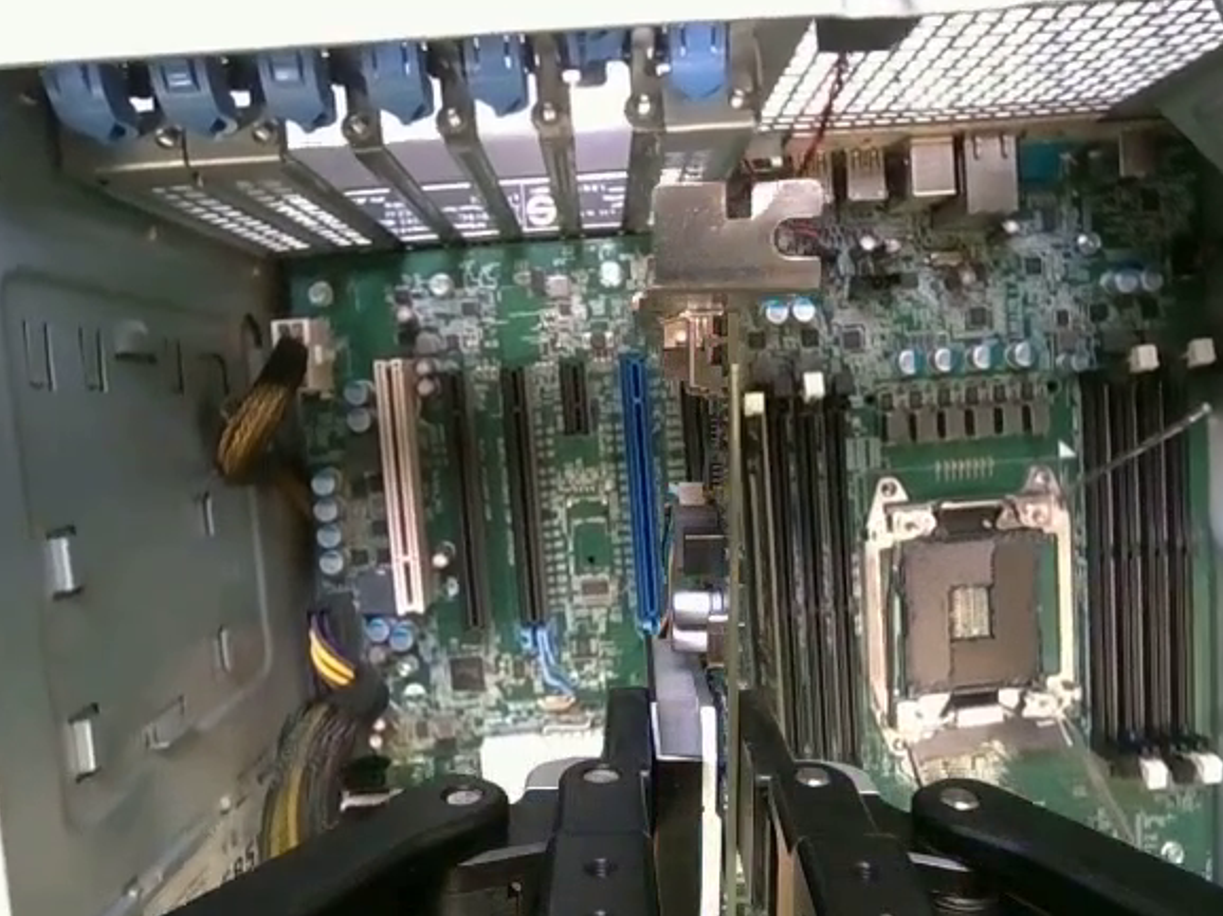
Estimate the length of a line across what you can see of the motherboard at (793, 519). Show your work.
True size ~ 31.7 cm
Endpoints: (313, 537), (1205, 504)
Size in the image = sqrt((1205 - 313)**2 + (537 - 504)**2) = 893 px
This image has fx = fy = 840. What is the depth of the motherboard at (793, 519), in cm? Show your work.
Depth = focal length * true size / size in the image = 840 * 31.7 / 893 = 29.8 cm
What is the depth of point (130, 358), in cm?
19.9
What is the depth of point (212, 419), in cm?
23.9
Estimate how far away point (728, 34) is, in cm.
16.6
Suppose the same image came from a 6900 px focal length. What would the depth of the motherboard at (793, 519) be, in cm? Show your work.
Depth = focal length * true size / size in the image = 6900 * 31.7 / 893 = 244.9 cm
